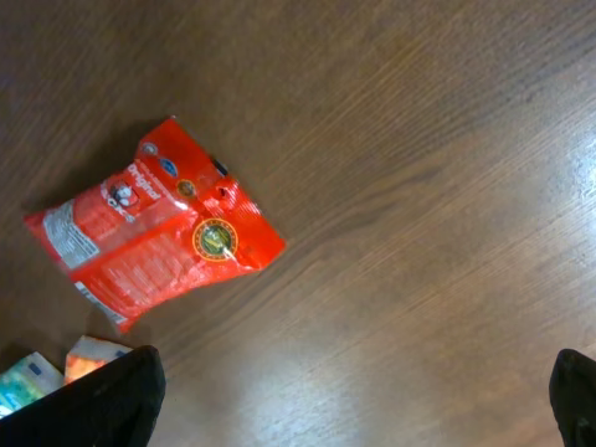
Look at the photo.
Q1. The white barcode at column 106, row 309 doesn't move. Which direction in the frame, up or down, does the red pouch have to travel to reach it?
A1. Down

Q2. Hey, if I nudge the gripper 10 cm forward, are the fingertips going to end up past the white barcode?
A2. No

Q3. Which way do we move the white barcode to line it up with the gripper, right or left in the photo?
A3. Right

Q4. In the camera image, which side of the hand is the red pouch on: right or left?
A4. Left

